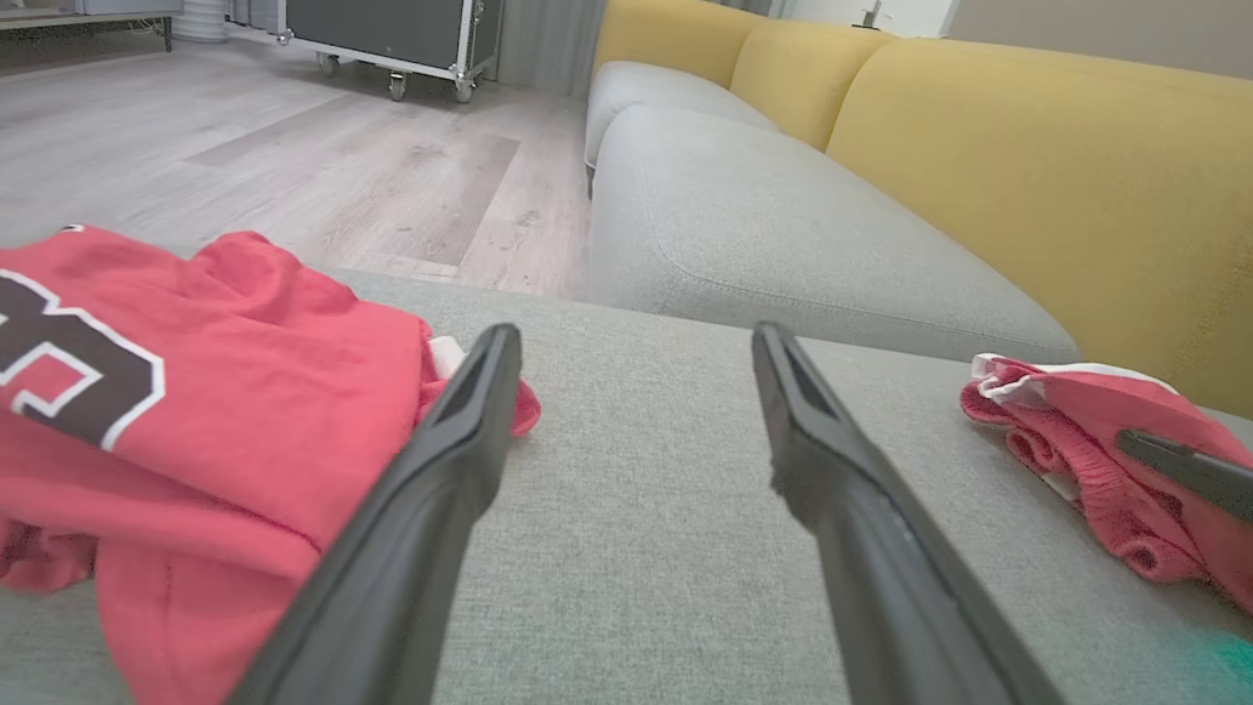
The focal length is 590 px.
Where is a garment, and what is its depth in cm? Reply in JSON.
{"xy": [160, 405], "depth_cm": 15.7}
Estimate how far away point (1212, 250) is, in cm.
63.6
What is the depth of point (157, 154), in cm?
139.1
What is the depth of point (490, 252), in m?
1.32
